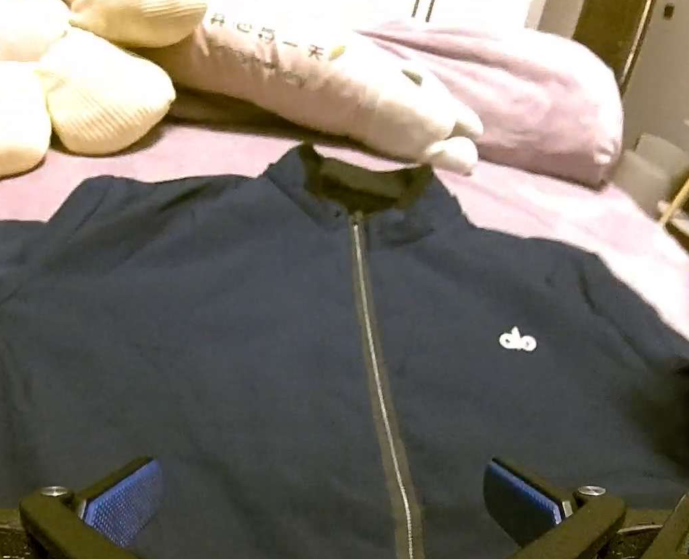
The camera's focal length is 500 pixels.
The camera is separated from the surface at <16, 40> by 0.50m.
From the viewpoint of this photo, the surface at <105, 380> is 0.23m away.
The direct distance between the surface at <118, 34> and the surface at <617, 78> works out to 3.16m.
